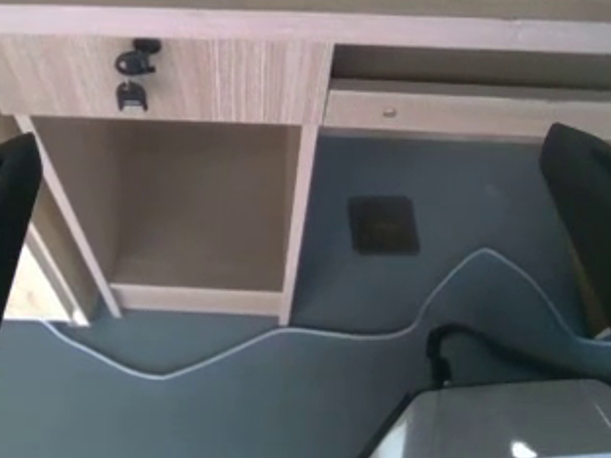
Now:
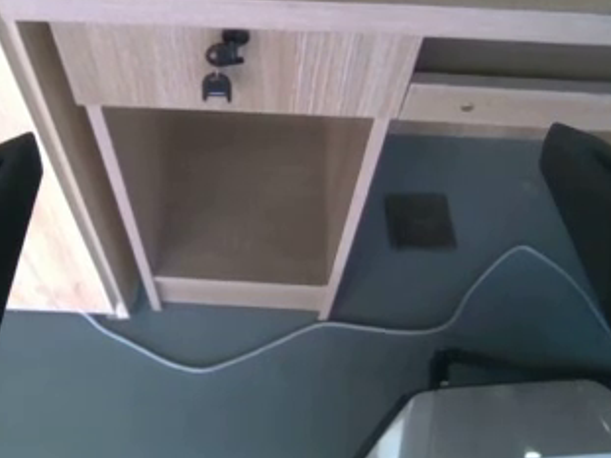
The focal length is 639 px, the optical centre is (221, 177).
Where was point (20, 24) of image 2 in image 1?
out of view
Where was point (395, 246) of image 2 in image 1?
[358, 251]
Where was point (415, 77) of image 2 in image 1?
[333, 84]
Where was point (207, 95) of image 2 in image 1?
[123, 104]
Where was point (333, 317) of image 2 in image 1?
[292, 323]
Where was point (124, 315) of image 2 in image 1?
[83, 322]
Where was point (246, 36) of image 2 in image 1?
[157, 45]
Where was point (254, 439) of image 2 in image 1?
[210, 446]
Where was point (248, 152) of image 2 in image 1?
[206, 157]
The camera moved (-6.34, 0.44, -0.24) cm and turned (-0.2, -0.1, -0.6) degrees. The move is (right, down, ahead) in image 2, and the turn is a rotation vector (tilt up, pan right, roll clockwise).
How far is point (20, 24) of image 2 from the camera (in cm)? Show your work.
Same point in image 1: out of view, so can't triangulate
Estimated depth ≈ 47.8 cm
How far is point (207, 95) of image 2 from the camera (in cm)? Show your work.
Same point in image 1: (123, 104)
Lens distortion: small
With the camera's turn undone = (123, 104) rotated by (0.2, 0.1, 0.6) degrees = (125, 101)
Disparity in x = 125 − 207 = -82 px
Pixels from centre = 125 − 221 = -96 px
Depth = (focal length × move right − pixels from centre × move ahead) ÷ disparity = (639 × (-6.34) − (-96) × (-0.24)) ÷ (-82) = (-4051.26 − 23.04) ÷ (-82) = -4074.3 ÷ (-82) = 49.7 cm
